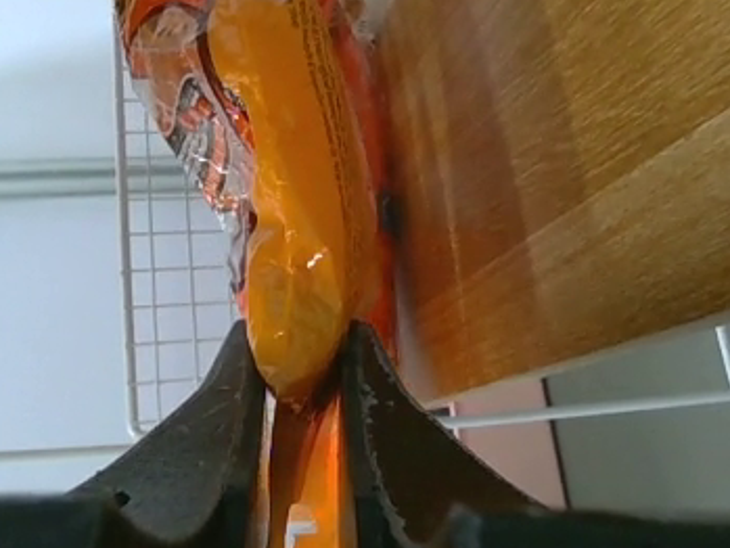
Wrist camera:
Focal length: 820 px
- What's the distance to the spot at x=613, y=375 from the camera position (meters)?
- Approximately 0.552 meters
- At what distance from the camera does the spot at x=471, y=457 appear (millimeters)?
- Approximately 88 millimeters
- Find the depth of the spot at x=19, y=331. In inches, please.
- Approximately 28.9 inches
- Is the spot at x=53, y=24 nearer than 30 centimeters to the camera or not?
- No
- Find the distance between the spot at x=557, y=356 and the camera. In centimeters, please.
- Approximately 13.6 centimeters
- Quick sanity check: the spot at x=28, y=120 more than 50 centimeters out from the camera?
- Yes
